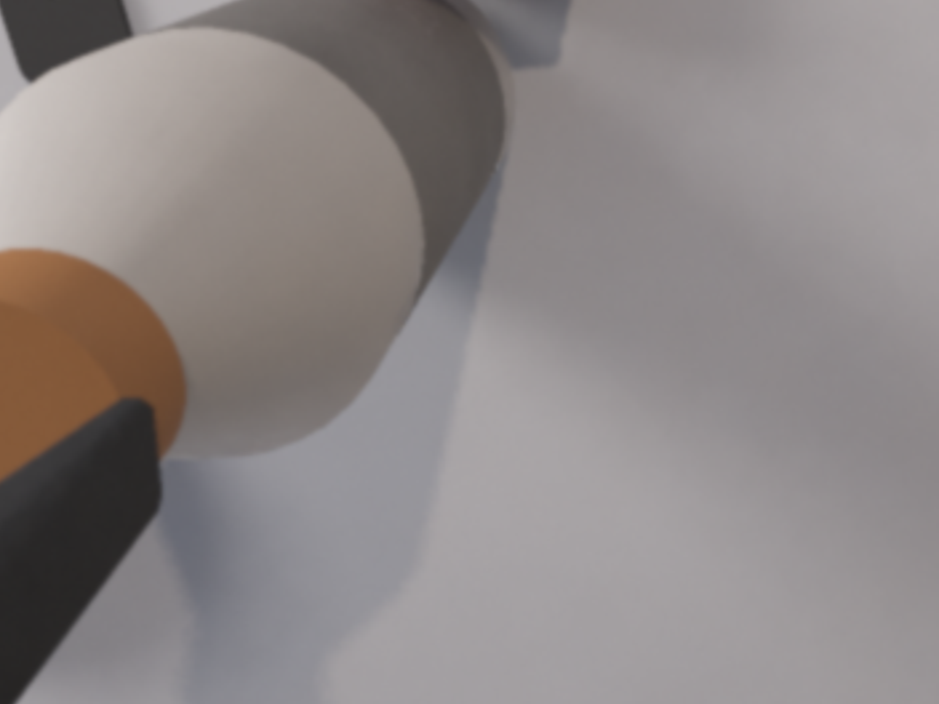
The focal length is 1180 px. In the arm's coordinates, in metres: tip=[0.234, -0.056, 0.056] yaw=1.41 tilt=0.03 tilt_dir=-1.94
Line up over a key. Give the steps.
Key: at (65, 17)
Where the gripper would land: (677, 114)
Error right in the image ≈ -0.135 m
Error up in the image ≈ 0.015 m
Image right, in the arm's axes = (cos(yaw), sin(yaw)) = (cos(1.41), sin(1.41)) = (0.160, 0.987)
Image up, in the arm's axes = (-sin(yaw), cos(yaw)) = (-0.987, 0.160)
Move = error right · image right + error up · image up = -0.135 · (0.160, 0.987) + 0.015 · (-0.987, 0.160) = (-0.036, -0.131) m
Goal = tip + move = (0.234, -0.056) + (-0.036, -0.131) = (0.198, -0.187) m
Distance to move = √((-0.036)² + (-0.131)²) = 0.136 m
Lined up to begin with (within 0.02 m)? 0.136 ≥ 0.02, so no
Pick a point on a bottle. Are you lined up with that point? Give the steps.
Bottle: at (190, 236)
Where the gripper would land: (677, 114)
Error right in the image ≈ -0.055 m
Error up in the image ≈ 0.013 m, after correcting for the viewing angle (in raw pixels, the point is below the landing spot)
Image right, in the arm's axes = (cos(yaw), sin(yaw)) = (cos(1.41), sin(1.41)) = (0.160, 0.987)
Image up, in the arm's axes = (-sin(yaw), cos(yaw)) = (-0.987, 0.160)
Move = error right · image right + error up · image up = -0.055 · (0.160, 0.987) + 0.013 · (-0.987, 0.160) = (-0.022, -0.052) m
Goal = tip + move = (0.234, -0.056) + (-0.022, -0.052) = (0.212, -0.108) m
Distance to move = √((-0.022)² + (-0.052)²) = 0.056 m
Lined up (within 0.02 m)? 0.056 ≥ 0.02, so no
